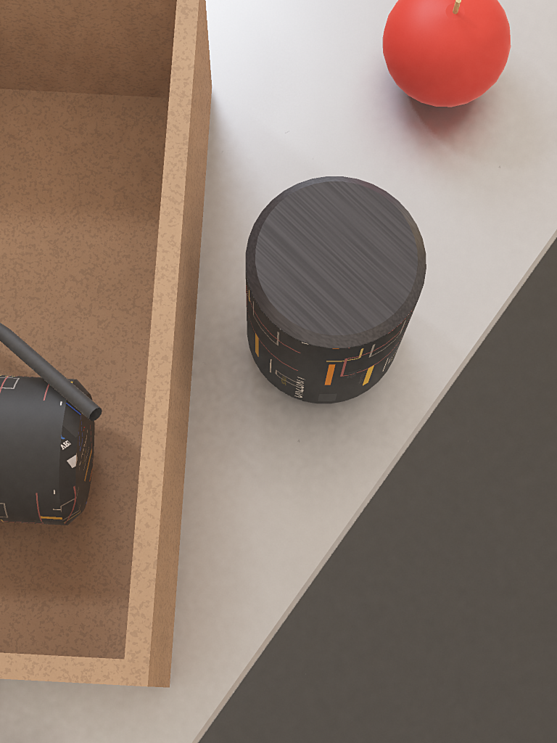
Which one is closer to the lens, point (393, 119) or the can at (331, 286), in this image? the can at (331, 286)
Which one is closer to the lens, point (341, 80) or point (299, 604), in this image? point (341, 80)
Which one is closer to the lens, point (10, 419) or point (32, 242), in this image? point (10, 419)
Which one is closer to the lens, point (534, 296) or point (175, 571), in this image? point (175, 571)
